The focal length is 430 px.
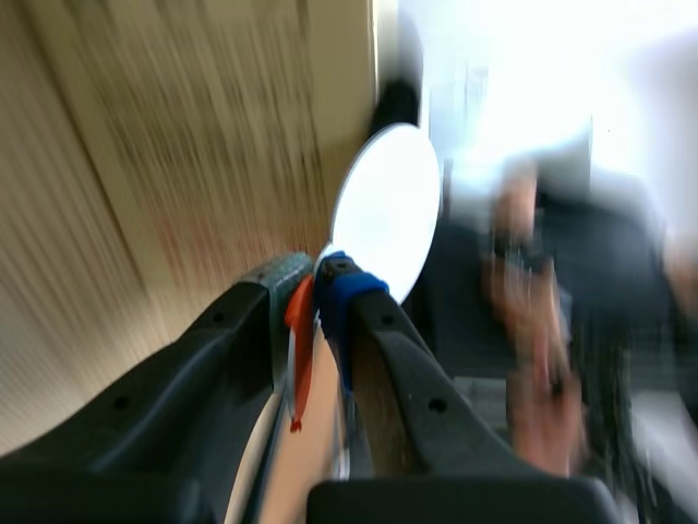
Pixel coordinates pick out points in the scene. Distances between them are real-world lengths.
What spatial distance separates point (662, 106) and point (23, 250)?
2.975 m

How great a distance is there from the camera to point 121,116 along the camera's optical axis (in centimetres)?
13.7

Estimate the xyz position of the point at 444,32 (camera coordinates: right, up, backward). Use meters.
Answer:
(0.450, 1.154, -2.151)

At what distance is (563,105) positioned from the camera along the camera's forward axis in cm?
243.6

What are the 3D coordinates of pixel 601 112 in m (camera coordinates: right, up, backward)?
(1.395, 0.832, -2.398)

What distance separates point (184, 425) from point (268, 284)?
0.040 meters

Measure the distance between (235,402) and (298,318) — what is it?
0.025 m

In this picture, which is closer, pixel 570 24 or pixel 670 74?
pixel 570 24

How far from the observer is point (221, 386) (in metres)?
0.079

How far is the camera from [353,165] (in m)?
0.137

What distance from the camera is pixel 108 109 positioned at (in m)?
0.137

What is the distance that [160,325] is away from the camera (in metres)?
0.199

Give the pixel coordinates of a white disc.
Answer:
(386, 212)

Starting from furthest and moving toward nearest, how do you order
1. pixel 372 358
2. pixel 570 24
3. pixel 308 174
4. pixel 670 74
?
pixel 670 74 → pixel 570 24 → pixel 308 174 → pixel 372 358

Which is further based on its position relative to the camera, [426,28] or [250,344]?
[426,28]

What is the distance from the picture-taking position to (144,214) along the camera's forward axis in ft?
0.522

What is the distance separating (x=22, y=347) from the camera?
0.135 m

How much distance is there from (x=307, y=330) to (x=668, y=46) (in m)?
2.823
